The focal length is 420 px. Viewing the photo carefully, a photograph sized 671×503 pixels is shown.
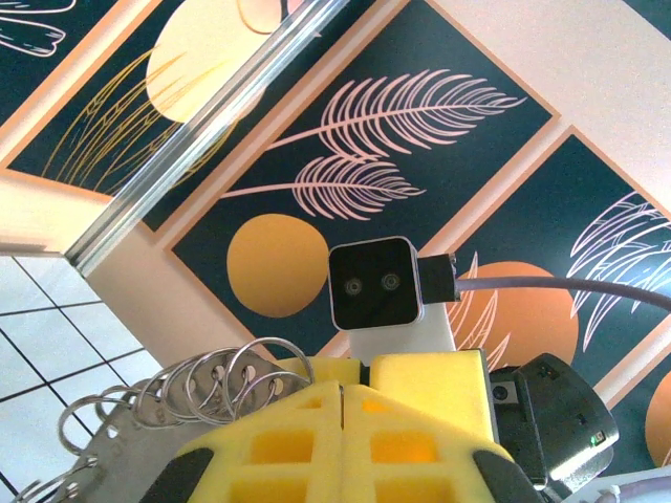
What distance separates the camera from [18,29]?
0.383m

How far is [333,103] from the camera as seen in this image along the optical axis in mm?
707

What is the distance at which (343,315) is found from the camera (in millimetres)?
195

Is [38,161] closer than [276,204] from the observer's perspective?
Yes

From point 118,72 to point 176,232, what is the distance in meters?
0.288

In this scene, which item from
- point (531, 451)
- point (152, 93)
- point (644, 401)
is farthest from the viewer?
point (644, 401)

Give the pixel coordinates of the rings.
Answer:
(210,383)

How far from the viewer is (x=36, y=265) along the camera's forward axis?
58.4 cm

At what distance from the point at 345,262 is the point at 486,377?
100 millimetres

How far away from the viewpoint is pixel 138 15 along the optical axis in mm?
467

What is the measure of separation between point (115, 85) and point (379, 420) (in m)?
0.581

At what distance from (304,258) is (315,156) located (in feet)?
0.572

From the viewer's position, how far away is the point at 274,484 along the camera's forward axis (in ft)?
0.194

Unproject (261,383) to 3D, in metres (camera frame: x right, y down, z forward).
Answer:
(-0.021, 0.038, 0.121)

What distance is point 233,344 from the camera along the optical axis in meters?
0.712

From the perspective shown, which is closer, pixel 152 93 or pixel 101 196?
pixel 152 93

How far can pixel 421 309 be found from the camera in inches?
7.33

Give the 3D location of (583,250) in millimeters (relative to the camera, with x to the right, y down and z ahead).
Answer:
(404, -5, 664)
